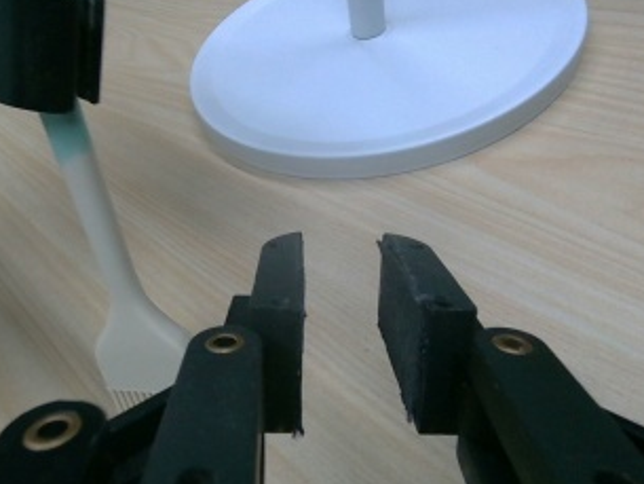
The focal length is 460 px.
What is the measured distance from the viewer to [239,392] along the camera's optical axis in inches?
2.28

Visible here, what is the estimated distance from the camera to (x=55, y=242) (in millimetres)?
215

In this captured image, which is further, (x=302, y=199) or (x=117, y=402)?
(x=302, y=199)

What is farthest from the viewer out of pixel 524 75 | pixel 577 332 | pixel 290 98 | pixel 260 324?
pixel 290 98

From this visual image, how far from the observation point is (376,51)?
0.239m

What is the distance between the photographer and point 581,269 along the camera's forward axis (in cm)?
15.3

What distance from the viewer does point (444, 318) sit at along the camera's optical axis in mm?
71

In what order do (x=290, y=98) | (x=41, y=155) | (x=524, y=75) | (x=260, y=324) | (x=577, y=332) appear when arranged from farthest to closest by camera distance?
(x=41, y=155)
(x=290, y=98)
(x=524, y=75)
(x=577, y=332)
(x=260, y=324)

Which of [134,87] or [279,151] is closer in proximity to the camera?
[279,151]

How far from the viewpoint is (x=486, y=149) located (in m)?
0.195

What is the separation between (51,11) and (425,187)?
142 millimetres

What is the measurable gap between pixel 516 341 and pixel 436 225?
0.355ft

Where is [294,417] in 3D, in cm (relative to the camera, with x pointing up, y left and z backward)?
(-2.8, 0.4, -7.3)

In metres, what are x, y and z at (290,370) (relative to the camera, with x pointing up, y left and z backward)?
(-0.020, 0.005, -0.072)

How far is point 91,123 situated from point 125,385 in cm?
18.9

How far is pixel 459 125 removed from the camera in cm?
18.9

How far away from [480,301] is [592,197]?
0.198 feet

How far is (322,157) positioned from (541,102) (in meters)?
0.096

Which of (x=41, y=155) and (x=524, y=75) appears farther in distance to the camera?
(x=41, y=155)

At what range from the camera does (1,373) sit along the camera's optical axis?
0.174m

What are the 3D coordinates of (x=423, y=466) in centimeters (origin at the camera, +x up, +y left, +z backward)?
(-6.2, -2.8, -12.7)

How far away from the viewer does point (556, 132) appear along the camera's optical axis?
0.193 meters

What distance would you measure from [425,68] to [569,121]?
0.068m
